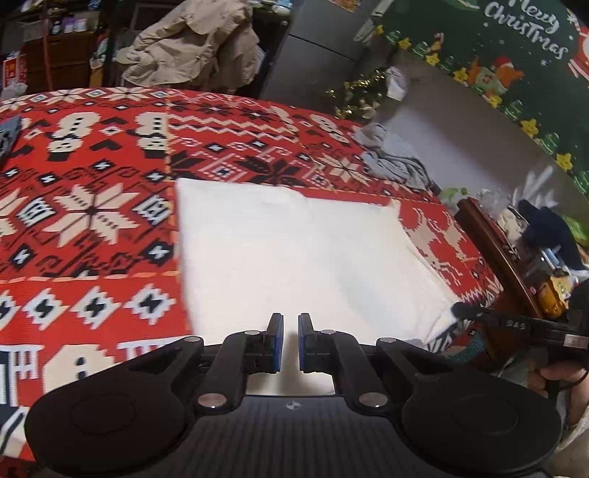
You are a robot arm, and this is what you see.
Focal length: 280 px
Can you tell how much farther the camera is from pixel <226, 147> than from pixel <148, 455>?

Close to 12.4 inches.

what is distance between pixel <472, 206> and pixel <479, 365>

About 20.2 inches apart.

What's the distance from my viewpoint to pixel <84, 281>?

Looks like 6.4 inches.

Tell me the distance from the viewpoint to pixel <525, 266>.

Its depth is about 23.0 inches.

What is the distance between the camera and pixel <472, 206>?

Depth: 27.4 inches.

